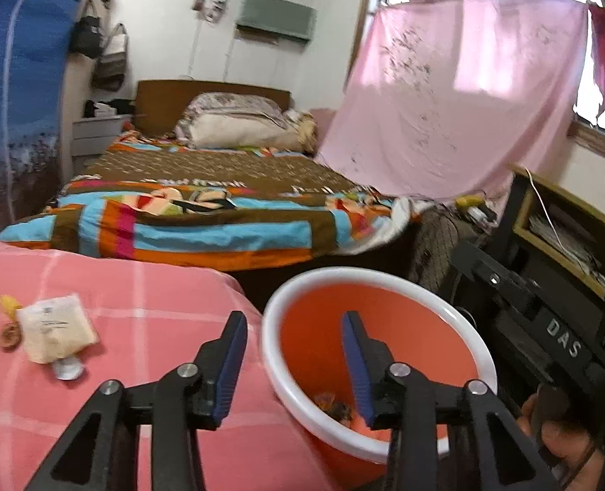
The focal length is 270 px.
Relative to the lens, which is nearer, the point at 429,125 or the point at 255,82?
the point at 429,125

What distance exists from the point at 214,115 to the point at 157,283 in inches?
71.32

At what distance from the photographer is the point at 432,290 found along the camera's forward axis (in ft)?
2.361

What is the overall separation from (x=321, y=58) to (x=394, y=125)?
1191mm

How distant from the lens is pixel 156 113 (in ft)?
6.004

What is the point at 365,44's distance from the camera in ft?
4.542

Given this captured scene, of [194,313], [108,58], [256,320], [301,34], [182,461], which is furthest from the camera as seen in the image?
[301,34]

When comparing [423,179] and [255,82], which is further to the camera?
[255,82]

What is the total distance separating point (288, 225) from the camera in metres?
0.620

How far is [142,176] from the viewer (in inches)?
36.48

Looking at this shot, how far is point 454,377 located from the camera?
280 millimetres

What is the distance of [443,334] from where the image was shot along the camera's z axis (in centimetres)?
32.5

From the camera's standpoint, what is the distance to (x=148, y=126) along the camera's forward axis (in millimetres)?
1836

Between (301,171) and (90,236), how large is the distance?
1.103m

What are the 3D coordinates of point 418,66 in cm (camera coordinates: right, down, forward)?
(61.3, -93.2, 107.3)

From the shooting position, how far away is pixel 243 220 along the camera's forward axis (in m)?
0.588

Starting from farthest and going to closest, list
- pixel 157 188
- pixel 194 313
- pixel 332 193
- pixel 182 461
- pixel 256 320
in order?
1. pixel 332 193
2. pixel 157 188
3. pixel 256 320
4. pixel 194 313
5. pixel 182 461

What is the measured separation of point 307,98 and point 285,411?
2471 millimetres

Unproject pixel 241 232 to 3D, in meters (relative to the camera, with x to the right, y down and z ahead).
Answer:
(-0.131, -0.029, 0.570)

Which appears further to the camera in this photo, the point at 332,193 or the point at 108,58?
the point at 108,58

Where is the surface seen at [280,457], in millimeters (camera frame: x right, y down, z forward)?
(-13, 137, 134)

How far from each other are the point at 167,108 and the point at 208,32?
2.728 ft

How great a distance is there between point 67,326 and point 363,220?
2.244ft
